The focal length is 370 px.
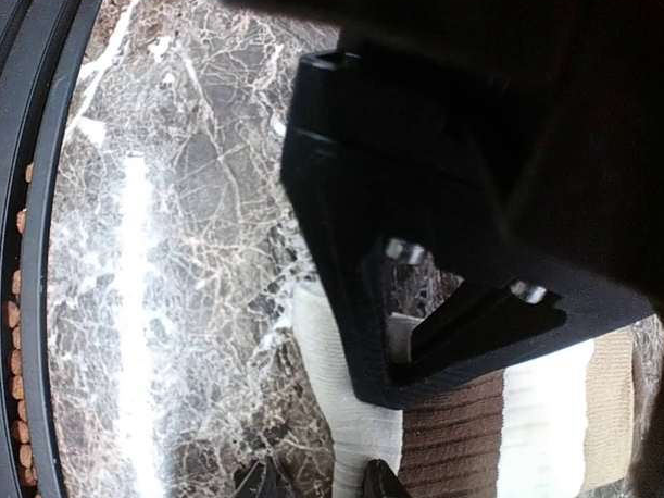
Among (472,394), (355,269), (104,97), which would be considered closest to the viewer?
(355,269)

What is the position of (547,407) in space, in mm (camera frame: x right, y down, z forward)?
(75, 54, 107)

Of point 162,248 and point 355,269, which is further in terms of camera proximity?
point 162,248

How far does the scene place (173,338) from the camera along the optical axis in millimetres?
85

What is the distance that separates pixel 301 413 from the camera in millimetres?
95

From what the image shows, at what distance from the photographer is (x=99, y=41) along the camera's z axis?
0.232ft

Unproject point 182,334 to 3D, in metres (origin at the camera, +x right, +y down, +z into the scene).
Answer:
(-0.037, 0.021, 0.086)

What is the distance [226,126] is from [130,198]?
0.03m

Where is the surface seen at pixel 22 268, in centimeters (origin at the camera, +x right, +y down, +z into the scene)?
(-8.0, 0.5, 7.3)

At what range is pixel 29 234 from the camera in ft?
0.24

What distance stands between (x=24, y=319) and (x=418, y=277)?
0.11 m

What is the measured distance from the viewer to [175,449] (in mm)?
89

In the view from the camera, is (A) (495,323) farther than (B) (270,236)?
No

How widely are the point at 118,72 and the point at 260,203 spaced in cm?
4.9

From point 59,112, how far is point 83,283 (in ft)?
0.14

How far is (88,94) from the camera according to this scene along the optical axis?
0.236 ft

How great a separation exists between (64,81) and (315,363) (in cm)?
9.7

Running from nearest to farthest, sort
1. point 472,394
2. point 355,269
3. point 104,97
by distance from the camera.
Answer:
point 355,269 → point 104,97 → point 472,394

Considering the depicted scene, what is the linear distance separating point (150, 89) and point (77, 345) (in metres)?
0.07

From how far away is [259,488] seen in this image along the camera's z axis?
6.4 centimetres

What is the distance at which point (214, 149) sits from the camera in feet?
0.27

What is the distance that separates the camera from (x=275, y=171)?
8.6 centimetres
